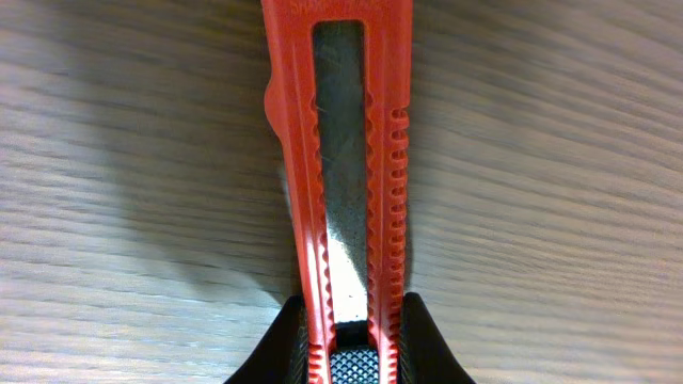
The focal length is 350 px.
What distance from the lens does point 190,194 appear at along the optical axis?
7.8 centimetres

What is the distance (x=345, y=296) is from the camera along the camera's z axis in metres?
0.084

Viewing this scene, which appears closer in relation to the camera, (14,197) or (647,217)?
(14,197)

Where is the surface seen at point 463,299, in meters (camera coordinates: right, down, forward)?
(0.038, 0.034, 0.109)

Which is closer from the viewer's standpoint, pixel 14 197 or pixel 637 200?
pixel 14 197

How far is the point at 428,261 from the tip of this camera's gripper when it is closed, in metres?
0.029

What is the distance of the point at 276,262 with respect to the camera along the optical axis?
3.57 inches

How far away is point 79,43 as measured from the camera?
0.060 meters

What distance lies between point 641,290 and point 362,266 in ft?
0.363

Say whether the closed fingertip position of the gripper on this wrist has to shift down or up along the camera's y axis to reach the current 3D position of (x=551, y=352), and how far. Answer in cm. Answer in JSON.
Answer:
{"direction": "down", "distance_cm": 2.8}

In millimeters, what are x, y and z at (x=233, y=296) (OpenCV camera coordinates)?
(-30, 28, 94)

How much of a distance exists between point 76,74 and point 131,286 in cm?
5.2

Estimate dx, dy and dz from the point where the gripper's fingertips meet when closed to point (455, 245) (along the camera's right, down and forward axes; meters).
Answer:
(0.032, -0.019, 0.002)

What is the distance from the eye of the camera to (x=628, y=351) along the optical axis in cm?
14.0

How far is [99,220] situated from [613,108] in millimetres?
123

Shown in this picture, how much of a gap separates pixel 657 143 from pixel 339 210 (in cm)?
8.7

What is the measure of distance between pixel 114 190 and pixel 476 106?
0.082 meters

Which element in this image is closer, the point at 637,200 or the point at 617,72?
the point at 617,72

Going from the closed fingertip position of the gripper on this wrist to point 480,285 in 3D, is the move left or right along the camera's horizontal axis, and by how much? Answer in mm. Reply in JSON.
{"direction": "right", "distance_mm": 43}

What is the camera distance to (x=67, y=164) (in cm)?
7.0

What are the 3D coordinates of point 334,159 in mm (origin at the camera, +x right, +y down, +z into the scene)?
(-2, -7, 70)

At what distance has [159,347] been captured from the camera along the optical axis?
0.099m

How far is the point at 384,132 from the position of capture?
66 millimetres

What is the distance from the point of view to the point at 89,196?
0.244 feet
